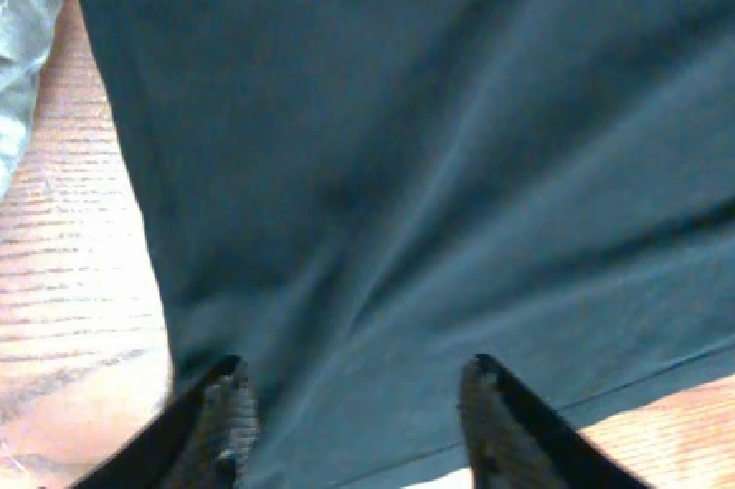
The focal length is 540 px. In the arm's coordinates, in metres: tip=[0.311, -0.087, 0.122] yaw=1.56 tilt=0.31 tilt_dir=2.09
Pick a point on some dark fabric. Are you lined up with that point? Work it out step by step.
Dark fabric: pixel (497, 118)
Where the gripper would land: (270, 184)
Offset right in the picture ≈ 0.097 m
Offset up in the picture ≈ 0.023 m
Picture right, in the arm's axes = (cos(yaw), sin(yaw)) = (cos(1.56), sin(1.56)) = (0.011, 1.000)
Picture up, in the arm's axes = (-sin(yaw), cos(yaw)) = (-1.000, 0.011)
Move = offset right * picture right + offset up * picture up = 0.097 * (0.011, 1.000) + 0.023 * (-1.000, 0.011) = (-0.022, 0.097) m
Target = tip + move = (0.311, -0.087) + (-0.022, 0.097) = (0.289, 0.010) m
Distance to move = sqrt((-0.022)^2 + 0.097^2) = 0.099 m
Lined up (within 0.02 m)? 0.099 >= 0.02, so no
